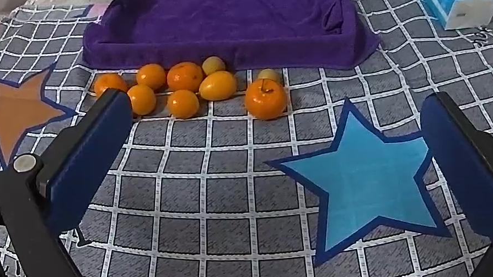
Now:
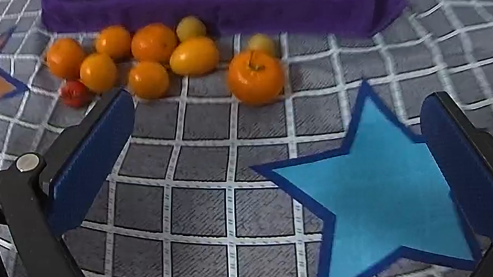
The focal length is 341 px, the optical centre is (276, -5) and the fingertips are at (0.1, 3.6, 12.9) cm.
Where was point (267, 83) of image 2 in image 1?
[274, 102]
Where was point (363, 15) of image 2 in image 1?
[346, 52]
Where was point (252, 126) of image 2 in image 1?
[264, 135]
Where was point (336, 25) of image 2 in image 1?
[325, 61]
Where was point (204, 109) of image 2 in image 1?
[227, 124]
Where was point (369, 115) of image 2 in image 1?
[351, 124]
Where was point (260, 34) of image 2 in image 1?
[267, 69]
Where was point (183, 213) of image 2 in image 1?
[216, 197]
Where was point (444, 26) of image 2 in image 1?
[411, 57]
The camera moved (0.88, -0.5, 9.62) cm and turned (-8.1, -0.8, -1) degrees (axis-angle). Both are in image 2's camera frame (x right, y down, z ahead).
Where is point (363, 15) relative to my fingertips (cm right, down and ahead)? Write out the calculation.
Same point in image 1: (346, 52)
Lens distortion: too large to triangulate
Depth ~ 29.7 cm
Right of the camera = (x - centre x) * depth / focal length = (363 - 276) * 29.7 / 341 = 7.6 cm
Down from the camera = (y - centre y) * depth / focal length = (15 - (-5)) * 29.7 / 341 = 1.7 cm
Offset = (right, down, depth) - fingertips = (7.6, 1.7, 29.7) - (0.1, 3.6, 12.9) = (7.5, -1.9, 16.8) cm
Between the fingers? no
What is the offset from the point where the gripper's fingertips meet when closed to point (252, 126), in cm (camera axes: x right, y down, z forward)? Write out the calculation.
Same point in image 1: (264, 135)
Lens distortion: too large to triangulate
Depth ~ 24.2 cm
Right of the camera ~ -1.8 cm
Down from the camera ~ 9.8 cm
Offset = (right, down, depth) - fingertips = (-1.8, 9.8, 24.2) - (0.1, 3.6, 12.9) = (-1.9, 6.2, 11.3) cm
Between the fingers? no
